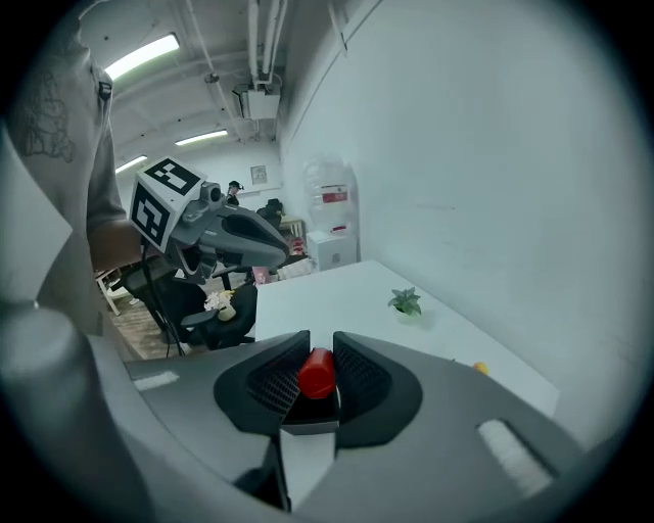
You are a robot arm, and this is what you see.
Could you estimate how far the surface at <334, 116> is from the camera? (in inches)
The depth is 33.1 inches.
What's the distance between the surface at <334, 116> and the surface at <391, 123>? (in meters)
0.589 meters or so.
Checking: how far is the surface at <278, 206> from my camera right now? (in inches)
The surface at <278, 206> sits about 152.9 inches away.
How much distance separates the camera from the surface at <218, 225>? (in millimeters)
Maybe 164 millimeters.
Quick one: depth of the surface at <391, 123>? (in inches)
It's 19.0 inches away.
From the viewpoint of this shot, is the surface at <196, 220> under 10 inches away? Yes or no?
yes
